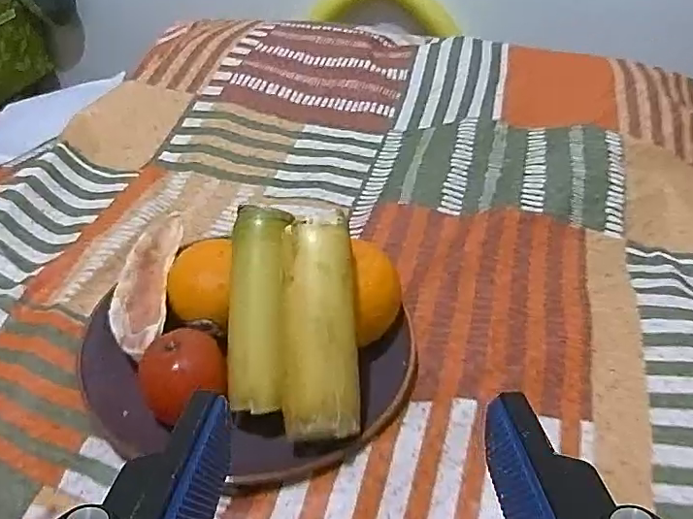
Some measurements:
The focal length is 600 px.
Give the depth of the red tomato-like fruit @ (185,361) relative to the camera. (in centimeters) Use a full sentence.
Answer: From where the picture was taken, the red tomato-like fruit @ (185,361) is about 28.4 cm away.
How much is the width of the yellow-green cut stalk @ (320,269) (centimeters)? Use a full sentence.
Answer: To fit around the yellow-green cut stalk @ (320,269), the fingers should spread 3.3 cm.
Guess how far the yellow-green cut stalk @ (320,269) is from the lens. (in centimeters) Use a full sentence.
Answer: Seen from the camera, the yellow-green cut stalk @ (320,269) lies at a depth of 28.6 cm.
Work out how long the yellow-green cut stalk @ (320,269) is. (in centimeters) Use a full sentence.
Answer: The length of the yellow-green cut stalk @ (320,269) is about 10.9 cm.
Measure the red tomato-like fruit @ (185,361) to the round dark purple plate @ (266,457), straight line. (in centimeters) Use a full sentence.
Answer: The vector from the red tomato-like fruit @ (185,361) to the round dark purple plate @ (266,457) has a length of 6.2 cm.
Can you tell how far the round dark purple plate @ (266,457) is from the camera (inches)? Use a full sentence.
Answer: Along the camera's viewing axis, the round dark purple plate @ (266,457) is 11.1 in out.
